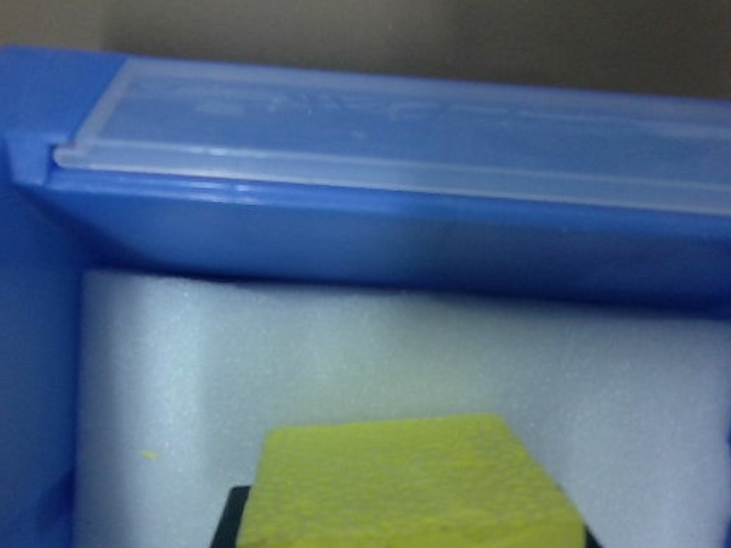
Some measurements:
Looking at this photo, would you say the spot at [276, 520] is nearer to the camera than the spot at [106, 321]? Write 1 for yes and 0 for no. 1
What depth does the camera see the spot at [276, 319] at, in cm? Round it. 19 cm.
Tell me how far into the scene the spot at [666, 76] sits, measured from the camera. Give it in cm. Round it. 21 cm.
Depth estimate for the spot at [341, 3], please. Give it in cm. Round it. 20 cm.
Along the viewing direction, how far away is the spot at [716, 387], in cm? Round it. 19 cm.
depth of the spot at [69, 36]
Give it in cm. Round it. 20 cm.
